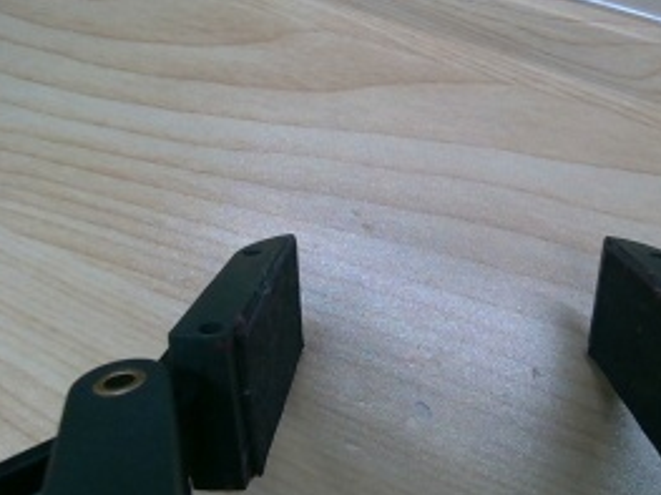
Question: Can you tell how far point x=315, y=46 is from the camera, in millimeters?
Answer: I'd say 152 millimeters.

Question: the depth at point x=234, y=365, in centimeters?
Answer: The camera is 6.7 centimeters from point x=234, y=365.

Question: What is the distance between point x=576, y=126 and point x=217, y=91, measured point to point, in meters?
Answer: 0.091 meters

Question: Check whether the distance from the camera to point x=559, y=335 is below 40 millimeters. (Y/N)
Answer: N

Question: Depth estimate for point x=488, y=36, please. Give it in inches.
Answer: Its depth is about 5.8 inches.

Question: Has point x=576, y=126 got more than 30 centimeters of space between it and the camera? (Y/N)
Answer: N

